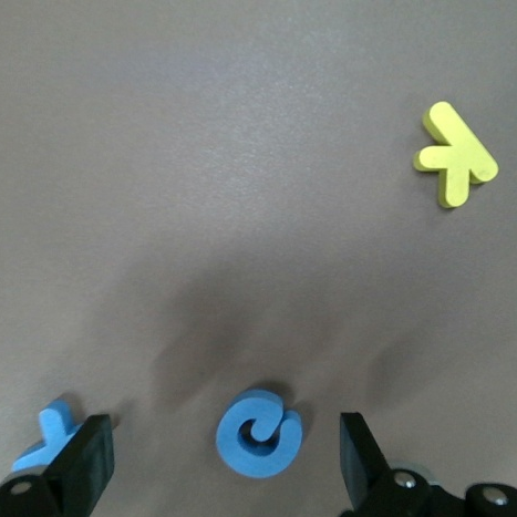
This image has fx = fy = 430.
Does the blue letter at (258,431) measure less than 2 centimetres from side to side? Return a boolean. false
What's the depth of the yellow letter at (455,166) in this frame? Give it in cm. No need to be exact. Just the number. 15
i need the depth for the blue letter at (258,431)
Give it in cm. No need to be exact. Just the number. 16
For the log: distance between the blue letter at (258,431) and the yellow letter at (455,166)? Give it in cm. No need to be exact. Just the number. 12
